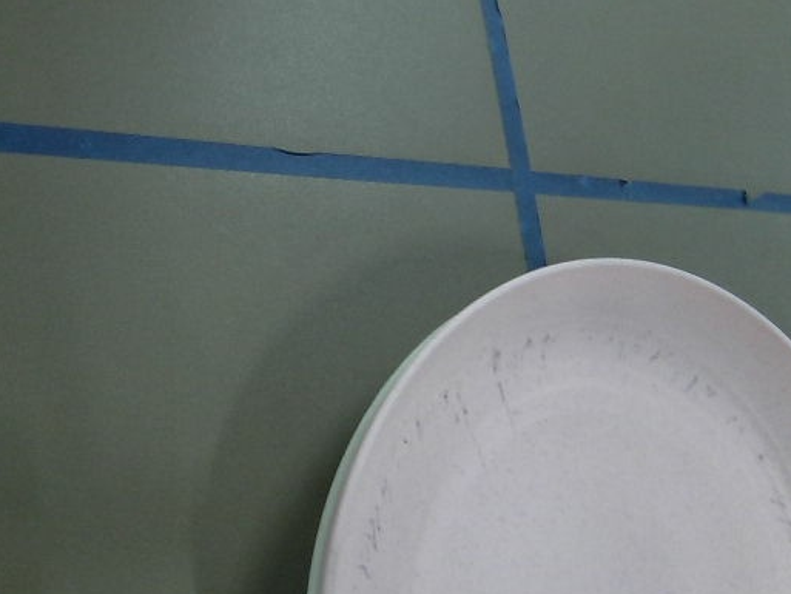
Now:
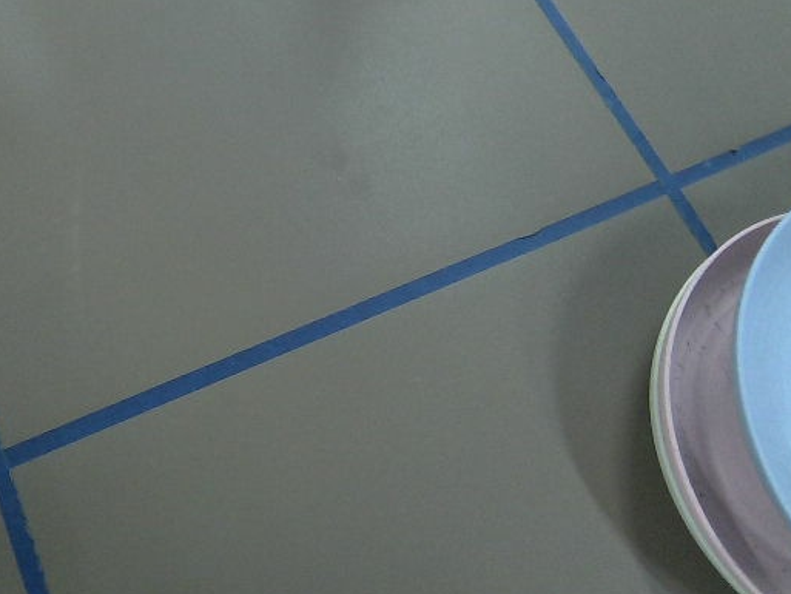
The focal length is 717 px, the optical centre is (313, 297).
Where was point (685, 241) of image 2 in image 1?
[510, 260]
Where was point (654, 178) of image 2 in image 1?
[507, 165]
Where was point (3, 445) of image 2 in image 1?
out of view
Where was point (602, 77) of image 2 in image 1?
[497, 12]
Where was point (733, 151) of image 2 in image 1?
[621, 184]
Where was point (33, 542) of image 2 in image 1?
out of view
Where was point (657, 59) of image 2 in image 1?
[577, 29]
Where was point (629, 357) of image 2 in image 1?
[356, 385]
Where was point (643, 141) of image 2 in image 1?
[514, 113]
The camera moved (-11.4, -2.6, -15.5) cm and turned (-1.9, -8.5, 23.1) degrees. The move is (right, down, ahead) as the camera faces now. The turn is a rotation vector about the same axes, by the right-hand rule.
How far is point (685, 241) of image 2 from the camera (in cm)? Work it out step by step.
Match in image 1: (510, 260)
Lens distortion: small
With the camera's turn undone = (510, 260) rotated by (1.9, 8.5, -23.1) degrees = (591, 134)
Disparity in y = 134 - 241 = -107 px
Pixels from centre = 134 - 297 = -163 px
Depth = (focal length * move down - pixels from centre * move ahead) / disparity = (717 * (-2.6) - (-163) * (-15.5)) / (-107) = (-1864.2 - 2526.5) / (-107) = -4390.7 / (-107) = 41.0 cm
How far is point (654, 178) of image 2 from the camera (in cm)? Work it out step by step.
Match in image 1: (507, 165)
Lens distortion: small
With the camera's turn undone = (507, 165) rotated by (1.9, 8.5, -23.1) degrees = (548, 43)
Disparity in y = 43 - 178 = -135 px
Pixels from centre = 43 - 297 = -254 px
Depth = (focal length * move down - pixels from centre * move ahead) / disparity = (717 * (-2.6) - (-254) * (-15.5)) / (-135) = (-1864.2 - 3937) / (-135) = -5801.2 / (-135) = 43.0 cm
